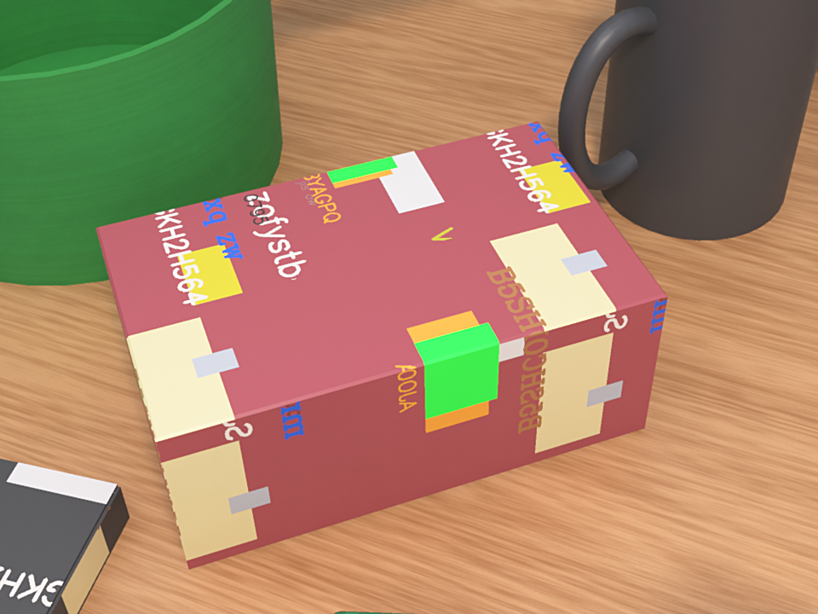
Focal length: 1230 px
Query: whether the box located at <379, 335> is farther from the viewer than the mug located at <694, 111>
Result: no
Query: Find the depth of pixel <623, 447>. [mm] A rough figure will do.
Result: 411
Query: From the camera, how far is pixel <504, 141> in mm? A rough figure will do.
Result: 427
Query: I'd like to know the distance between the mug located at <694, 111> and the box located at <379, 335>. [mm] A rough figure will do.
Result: 158
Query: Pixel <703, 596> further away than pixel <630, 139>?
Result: no
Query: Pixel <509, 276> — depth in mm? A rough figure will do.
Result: 378
